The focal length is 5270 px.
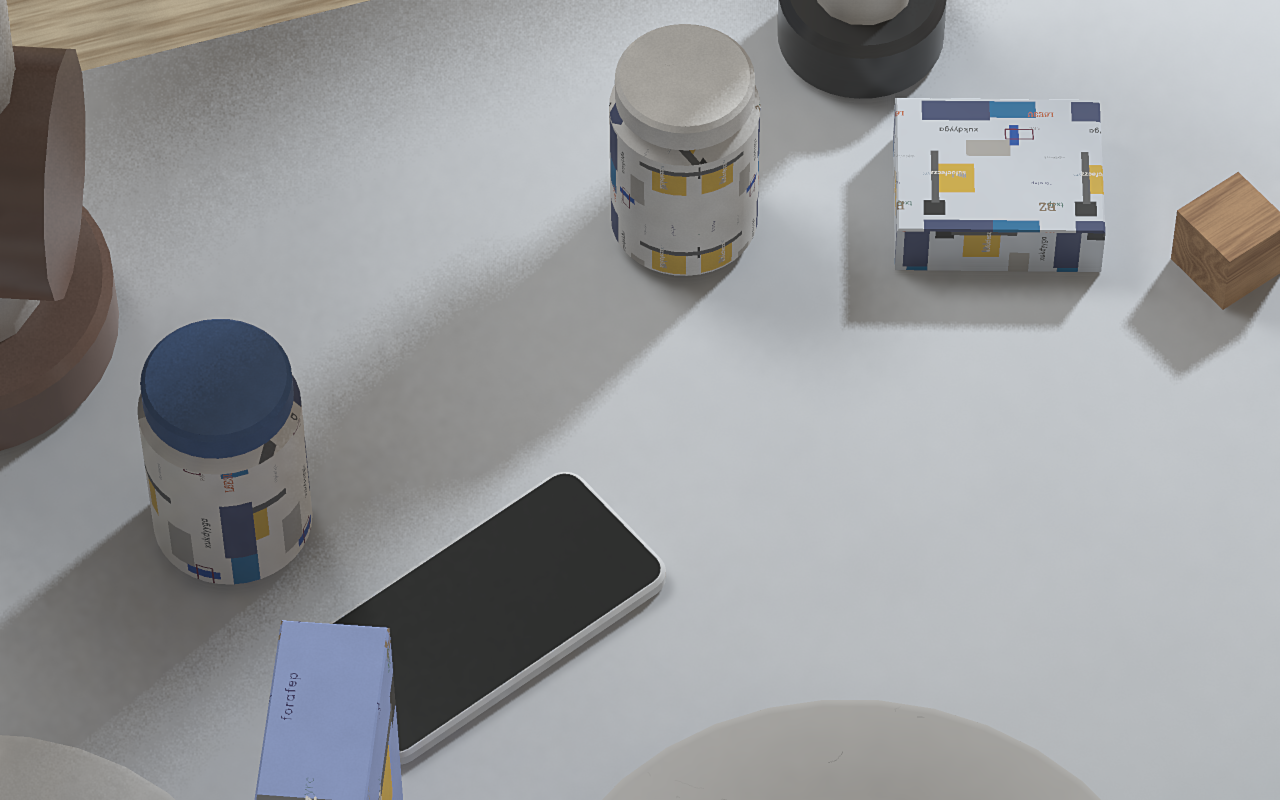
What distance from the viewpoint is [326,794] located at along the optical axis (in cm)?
186.2

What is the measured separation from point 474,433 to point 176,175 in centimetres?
18.5

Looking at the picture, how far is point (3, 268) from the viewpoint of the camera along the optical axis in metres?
2.057

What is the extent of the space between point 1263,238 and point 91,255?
481mm

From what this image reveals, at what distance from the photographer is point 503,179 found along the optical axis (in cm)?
222.6

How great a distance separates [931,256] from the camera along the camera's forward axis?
2.189 m

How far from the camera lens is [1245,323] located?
218.1 centimetres

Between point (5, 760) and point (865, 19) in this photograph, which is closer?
point (5, 760)

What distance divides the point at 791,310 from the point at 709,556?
127 millimetres

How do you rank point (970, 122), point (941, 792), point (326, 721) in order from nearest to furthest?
1. point (326, 721)
2. point (941, 792)
3. point (970, 122)

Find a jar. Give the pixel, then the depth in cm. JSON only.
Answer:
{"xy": [684, 150], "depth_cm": 212.7}

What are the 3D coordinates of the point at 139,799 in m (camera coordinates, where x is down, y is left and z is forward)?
(0.154, 0.193, 2.031)

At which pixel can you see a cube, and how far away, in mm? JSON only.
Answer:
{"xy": [1228, 240], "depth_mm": 2164}

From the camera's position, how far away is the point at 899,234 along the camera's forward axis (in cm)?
217.7

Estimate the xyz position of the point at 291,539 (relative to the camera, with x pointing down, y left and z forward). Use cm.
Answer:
(5.6, 13.9, 209.7)

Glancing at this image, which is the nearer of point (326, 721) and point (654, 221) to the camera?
point (326, 721)

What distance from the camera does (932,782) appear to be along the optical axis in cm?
203.8

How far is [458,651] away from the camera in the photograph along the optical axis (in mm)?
2080

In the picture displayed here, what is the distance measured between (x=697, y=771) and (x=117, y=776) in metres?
0.224
